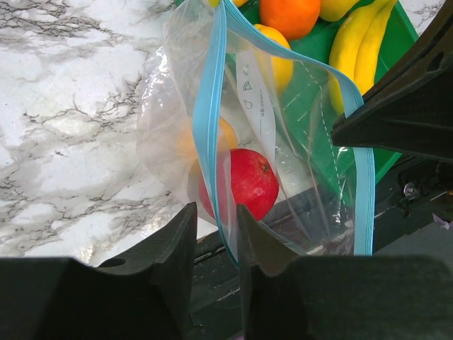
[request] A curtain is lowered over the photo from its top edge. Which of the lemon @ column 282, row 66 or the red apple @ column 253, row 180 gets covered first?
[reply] The lemon
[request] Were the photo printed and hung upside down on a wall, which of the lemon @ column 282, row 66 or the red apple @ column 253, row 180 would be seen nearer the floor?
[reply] The lemon
